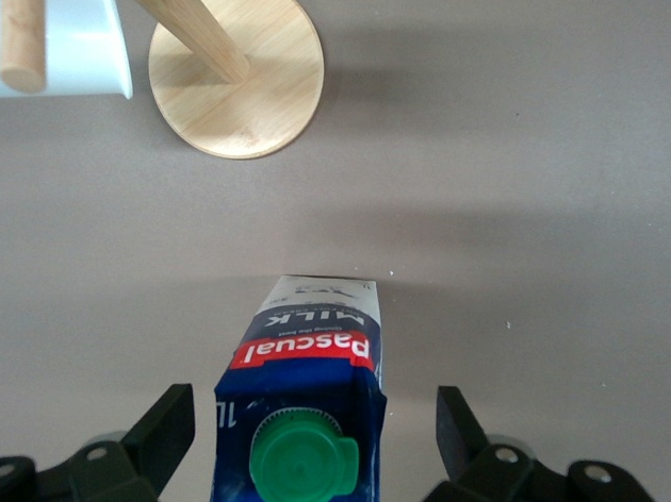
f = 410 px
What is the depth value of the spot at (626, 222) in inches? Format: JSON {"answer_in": 12.3}
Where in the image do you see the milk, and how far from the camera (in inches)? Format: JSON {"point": [306, 357], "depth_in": 6.1}
